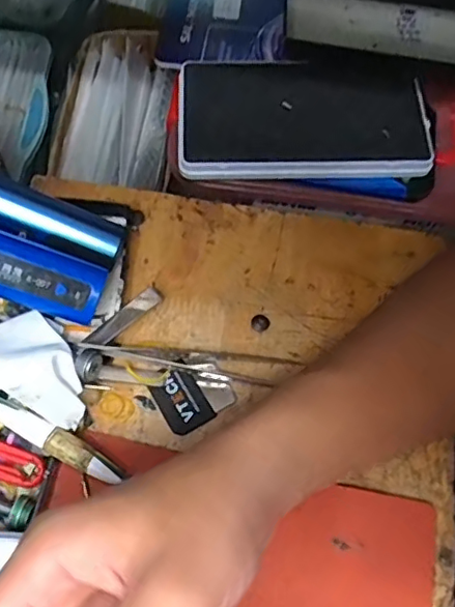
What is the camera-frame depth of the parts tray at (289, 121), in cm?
44.2
